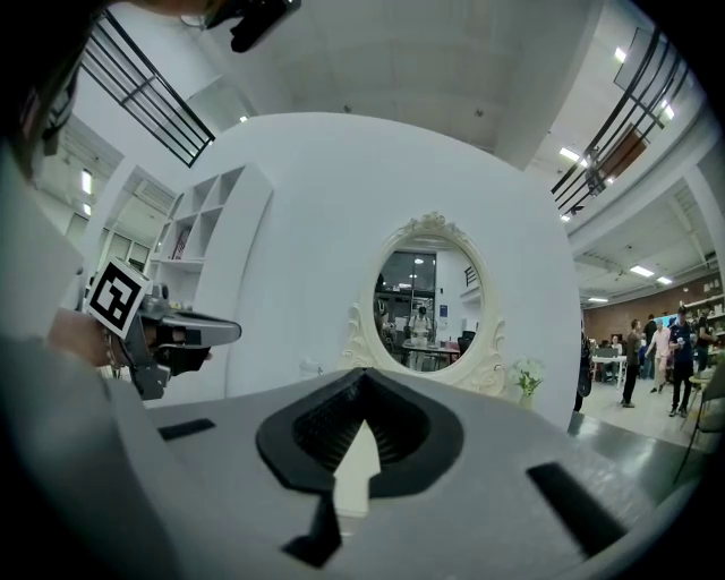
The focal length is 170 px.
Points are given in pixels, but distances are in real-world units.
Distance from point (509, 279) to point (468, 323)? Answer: 28.1 cm
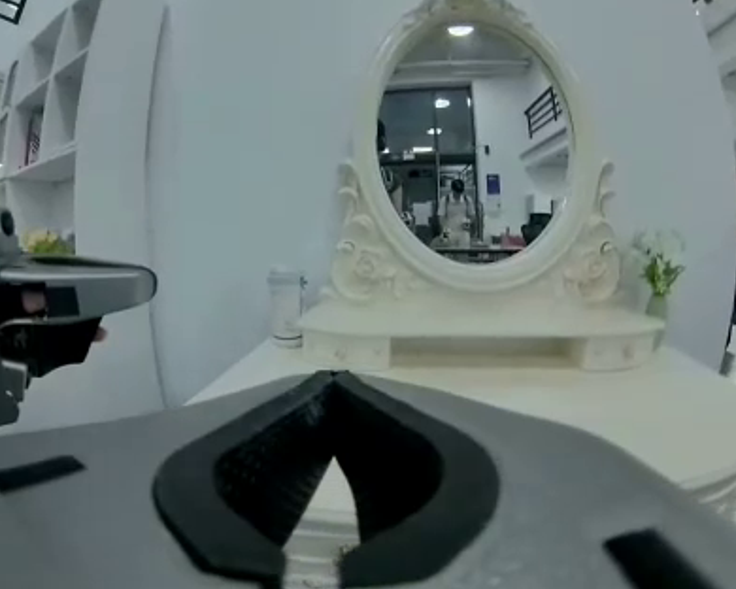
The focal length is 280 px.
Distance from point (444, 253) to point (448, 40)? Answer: 50.9 cm
